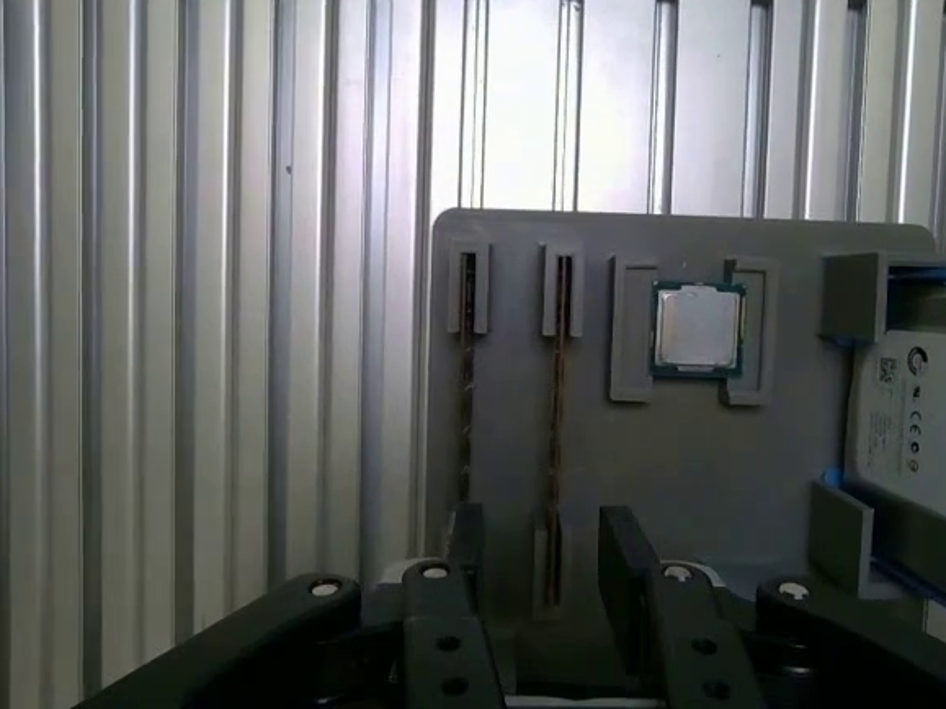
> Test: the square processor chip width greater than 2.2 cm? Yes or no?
yes
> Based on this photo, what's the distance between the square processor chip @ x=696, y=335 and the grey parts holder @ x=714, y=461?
The distance is about 5.5 cm.
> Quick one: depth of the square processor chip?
Depth: 25.1 cm.
